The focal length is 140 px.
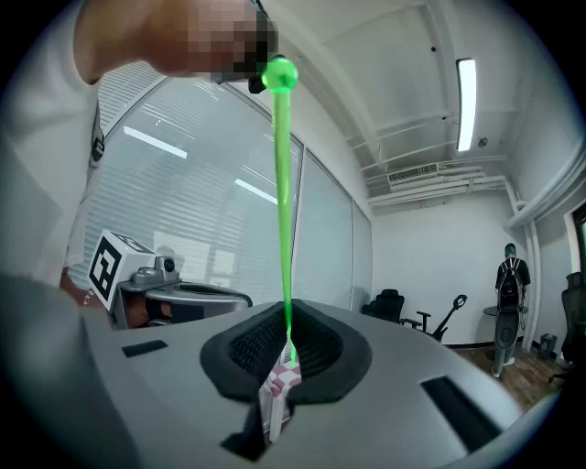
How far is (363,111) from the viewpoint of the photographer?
4.958 feet

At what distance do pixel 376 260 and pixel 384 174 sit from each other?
1701mm

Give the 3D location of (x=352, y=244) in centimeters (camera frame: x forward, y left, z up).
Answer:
(165.6, -73.7, -15.2)

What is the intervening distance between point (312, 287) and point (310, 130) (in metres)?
1.57

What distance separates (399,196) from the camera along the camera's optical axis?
2154 millimetres

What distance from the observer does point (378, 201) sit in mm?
2436

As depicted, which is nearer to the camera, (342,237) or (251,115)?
(251,115)

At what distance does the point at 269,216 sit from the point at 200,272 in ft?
1.53

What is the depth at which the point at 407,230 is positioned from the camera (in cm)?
226.4

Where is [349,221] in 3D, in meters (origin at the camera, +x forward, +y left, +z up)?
(1.683, -0.711, 0.138)

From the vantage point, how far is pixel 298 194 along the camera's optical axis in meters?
0.98

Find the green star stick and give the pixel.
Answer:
(282, 202)

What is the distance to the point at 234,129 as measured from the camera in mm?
685

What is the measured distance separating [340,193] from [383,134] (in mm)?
1485

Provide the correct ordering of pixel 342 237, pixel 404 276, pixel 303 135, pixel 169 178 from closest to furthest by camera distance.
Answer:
pixel 169 178 < pixel 303 135 < pixel 342 237 < pixel 404 276

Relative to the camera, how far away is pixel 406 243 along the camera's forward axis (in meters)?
2.22

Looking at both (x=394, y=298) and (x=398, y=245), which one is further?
(x=398, y=245)

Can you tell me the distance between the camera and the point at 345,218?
1.60m
